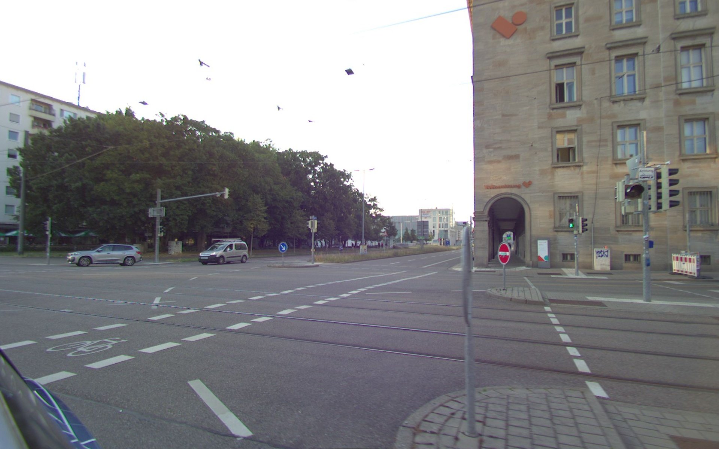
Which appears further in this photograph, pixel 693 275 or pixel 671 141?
pixel 671 141

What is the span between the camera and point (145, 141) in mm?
36525

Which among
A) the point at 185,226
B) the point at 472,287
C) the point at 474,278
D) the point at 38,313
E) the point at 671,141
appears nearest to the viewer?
the point at 38,313

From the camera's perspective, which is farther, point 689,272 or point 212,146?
point 212,146

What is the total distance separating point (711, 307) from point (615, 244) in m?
15.8

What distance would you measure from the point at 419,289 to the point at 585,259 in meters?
16.0

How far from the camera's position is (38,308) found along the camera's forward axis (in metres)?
8.66

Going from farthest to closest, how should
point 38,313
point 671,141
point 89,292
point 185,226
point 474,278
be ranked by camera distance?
point 185,226
point 671,141
point 474,278
point 89,292
point 38,313

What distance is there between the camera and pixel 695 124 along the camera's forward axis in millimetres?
21930

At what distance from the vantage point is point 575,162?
23.8 metres

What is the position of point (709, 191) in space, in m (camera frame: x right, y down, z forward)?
(20.34, -1.78, 21.35)

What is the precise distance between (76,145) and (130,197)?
840 cm

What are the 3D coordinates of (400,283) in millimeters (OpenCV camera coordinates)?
(1872, 2358, 14984)

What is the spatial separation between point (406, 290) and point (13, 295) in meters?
11.8

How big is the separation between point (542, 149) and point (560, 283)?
1148 cm

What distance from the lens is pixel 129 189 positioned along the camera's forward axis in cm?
3454

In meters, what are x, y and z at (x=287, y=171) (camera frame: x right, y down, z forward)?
(-12.12, -9.05, 67.58)

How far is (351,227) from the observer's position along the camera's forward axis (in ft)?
241

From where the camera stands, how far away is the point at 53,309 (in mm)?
8587

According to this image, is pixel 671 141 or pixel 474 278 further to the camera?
pixel 671 141

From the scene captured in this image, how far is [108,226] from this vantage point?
34.7 meters

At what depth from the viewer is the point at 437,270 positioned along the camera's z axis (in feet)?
85.0

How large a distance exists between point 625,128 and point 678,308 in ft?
62.1
